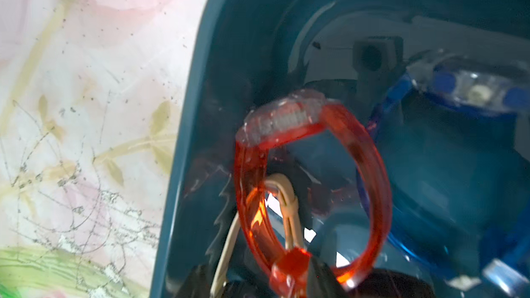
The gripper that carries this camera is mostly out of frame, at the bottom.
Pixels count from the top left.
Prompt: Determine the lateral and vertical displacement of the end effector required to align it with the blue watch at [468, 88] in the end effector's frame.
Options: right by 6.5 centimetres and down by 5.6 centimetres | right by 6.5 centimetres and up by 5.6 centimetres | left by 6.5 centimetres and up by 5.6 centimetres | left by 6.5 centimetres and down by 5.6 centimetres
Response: right by 6.5 centimetres and up by 5.6 centimetres

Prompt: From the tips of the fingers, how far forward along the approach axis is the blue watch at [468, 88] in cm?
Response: 2.0 centimetres

